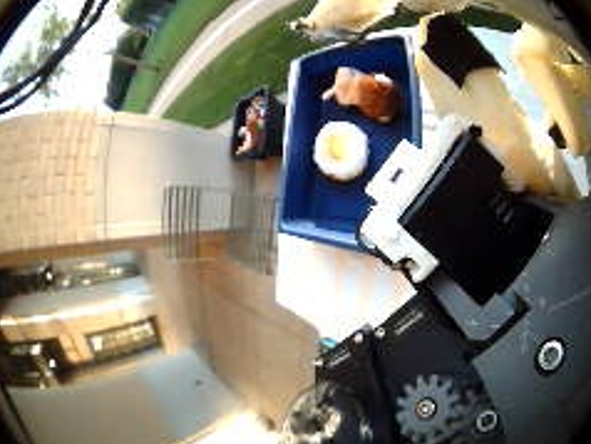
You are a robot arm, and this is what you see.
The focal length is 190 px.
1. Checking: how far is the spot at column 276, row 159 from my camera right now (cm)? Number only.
153.8
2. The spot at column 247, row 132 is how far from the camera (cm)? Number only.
132.5
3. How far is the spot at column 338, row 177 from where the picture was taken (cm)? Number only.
34.1
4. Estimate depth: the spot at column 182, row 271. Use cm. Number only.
296.1
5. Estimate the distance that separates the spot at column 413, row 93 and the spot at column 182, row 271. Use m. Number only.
3.663
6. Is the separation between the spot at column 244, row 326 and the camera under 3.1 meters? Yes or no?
Yes.
